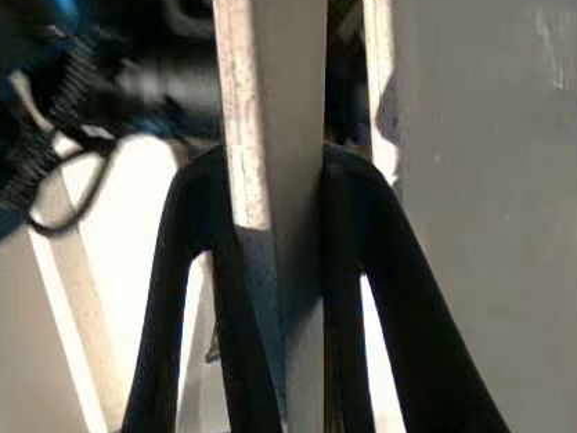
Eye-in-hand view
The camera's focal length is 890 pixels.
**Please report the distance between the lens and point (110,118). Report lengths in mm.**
358 millimetres

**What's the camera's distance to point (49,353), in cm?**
89.1 centimetres

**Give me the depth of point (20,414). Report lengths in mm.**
846 millimetres

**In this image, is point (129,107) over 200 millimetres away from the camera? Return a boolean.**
True

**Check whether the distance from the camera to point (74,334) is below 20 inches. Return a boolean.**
False

